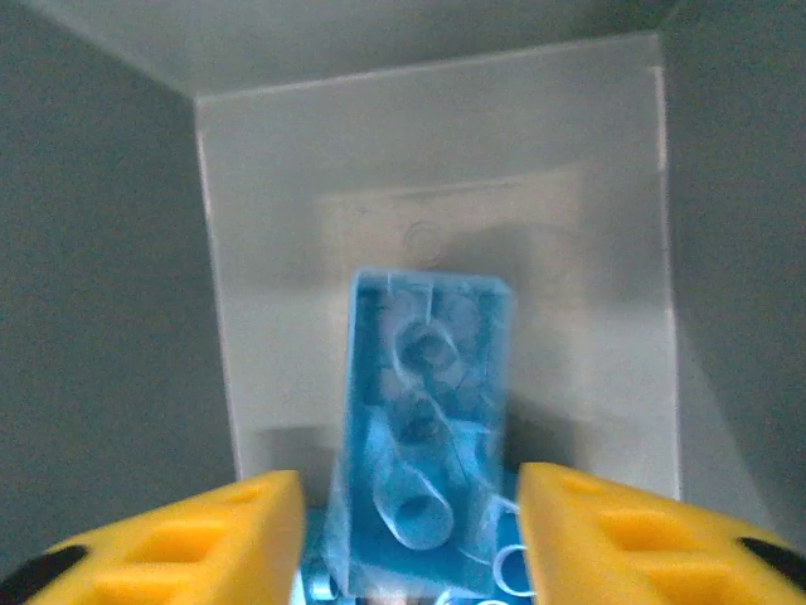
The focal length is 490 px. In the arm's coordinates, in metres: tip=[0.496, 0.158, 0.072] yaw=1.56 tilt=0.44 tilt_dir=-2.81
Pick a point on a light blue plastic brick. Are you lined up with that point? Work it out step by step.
Light blue plastic brick: pixel (422, 416)
Where the gripper would land: (434, 423)
Offset right in the picture ≈ -0.001 m
Offset up in the picture ≈ 0.008 m
Picture right, in the arm's axes = (cos(yaw), sin(yaw)) = (cos(1.56), sin(1.56)) = (0.011, 1.000)
Picture up, in the arm's axes = (-sin(yaw), cos(yaw)) = (-1.000, 0.011)
Move = offset right × picture right + offset up × picture up = -0.001 × (0.011, 1.000) + 0.008 × (-1.000, 0.011) = (-0.008, -0.001) m
Goal = tip + move = (0.496, 0.158) + (-0.008, -0.001) = (0.488, 0.157) m
Length of the move = √((-0.008)² + (-0.001)²) = 0.008 m
Lined up (within 0.02 m)? 0.008 < 0.02, so yes
